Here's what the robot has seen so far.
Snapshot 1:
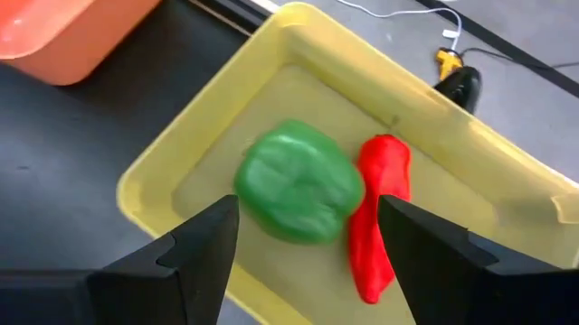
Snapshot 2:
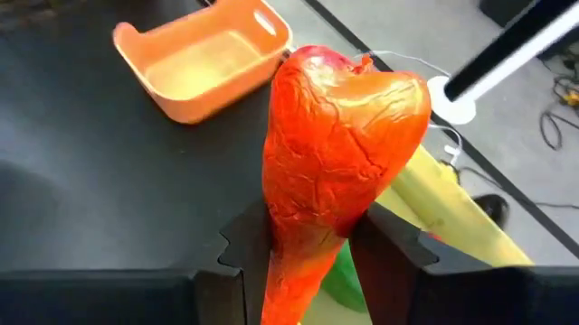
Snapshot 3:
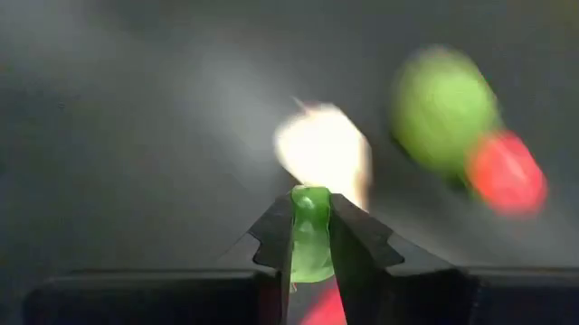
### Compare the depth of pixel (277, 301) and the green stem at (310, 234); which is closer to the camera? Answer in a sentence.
Depth-wise, of pixel (277, 301) and the green stem at (310, 234), the nearer is pixel (277, 301).

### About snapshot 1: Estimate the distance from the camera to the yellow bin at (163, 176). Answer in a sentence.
The yellow bin at (163, 176) is at a depth of 20.7 cm.

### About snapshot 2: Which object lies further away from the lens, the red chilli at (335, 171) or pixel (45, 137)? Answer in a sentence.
Ranking the red chilli at (335, 171) and pixel (45, 137) by depth, the farther comes out as pixel (45, 137).

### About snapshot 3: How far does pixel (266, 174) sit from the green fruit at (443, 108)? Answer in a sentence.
The distance of the green fruit at (443, 108) from pixel (266, 174) is about 11.3 cm.

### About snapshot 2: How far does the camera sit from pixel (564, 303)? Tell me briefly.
Pixel (564, 303) has a depth from the camera of 3.5 cm.

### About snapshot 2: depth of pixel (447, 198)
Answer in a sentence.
As far as I can tell, pixel (447, 198) is 27.8 cm from the camera.

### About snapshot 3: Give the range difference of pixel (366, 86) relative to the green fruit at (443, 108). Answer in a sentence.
Measured from the camera, pixel (366, 86) sits behind the green fruit at (443, 108) by 4.7 cm.

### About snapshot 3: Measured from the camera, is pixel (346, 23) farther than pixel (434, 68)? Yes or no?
yes

